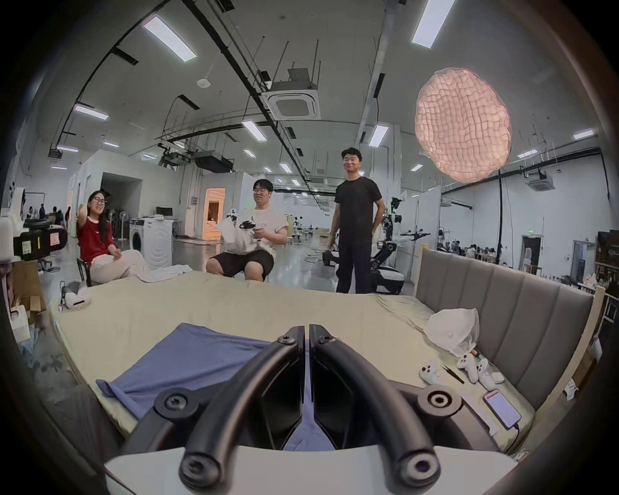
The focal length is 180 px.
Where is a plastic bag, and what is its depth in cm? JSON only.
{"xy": [452, 330], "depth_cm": 54.8}
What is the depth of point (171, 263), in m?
2.53
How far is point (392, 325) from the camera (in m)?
0.76
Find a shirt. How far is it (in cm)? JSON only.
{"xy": [355, 196], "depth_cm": 181.4}
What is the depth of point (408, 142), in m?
5.82
